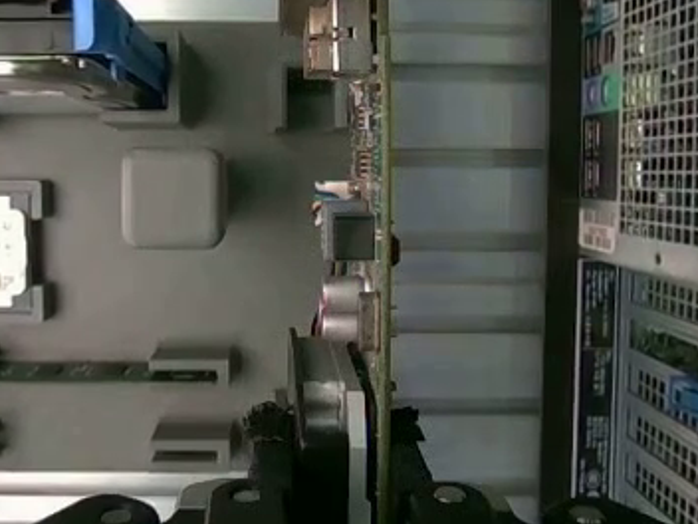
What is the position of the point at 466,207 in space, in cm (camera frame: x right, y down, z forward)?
(5.5, -2.6, 37.4)

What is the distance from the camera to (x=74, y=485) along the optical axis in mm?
375

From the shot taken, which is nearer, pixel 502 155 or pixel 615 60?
pixel 615 60

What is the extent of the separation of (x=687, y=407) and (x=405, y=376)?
148 mm

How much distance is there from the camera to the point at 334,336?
0.16m

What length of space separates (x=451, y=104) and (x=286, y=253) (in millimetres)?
104

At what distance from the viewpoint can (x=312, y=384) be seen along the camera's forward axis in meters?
0.14

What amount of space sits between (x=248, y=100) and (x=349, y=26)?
0.22m

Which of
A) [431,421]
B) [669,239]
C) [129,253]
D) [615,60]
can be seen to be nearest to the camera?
[669,239]

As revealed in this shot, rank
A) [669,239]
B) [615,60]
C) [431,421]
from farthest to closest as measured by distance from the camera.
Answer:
[431,421] → [615,60] → [669,239]

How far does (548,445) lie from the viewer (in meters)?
0.38

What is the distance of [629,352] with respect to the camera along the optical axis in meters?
0.36

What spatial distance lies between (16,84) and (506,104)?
0.745ft

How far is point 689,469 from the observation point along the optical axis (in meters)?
0.31

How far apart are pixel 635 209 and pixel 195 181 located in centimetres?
17.8

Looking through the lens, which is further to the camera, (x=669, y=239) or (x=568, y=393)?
(x=568, y=393)

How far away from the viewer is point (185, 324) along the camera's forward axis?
0.36 m

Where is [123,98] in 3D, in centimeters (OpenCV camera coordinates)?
(-8.3, -6.0, 27.8)

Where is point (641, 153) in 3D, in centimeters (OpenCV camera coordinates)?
(11.1, -4.2, 30.3)

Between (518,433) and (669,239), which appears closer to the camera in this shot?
(669,239)

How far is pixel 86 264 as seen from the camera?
0.36m

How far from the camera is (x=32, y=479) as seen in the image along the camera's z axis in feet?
1.22

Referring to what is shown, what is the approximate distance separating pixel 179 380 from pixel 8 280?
0.09m
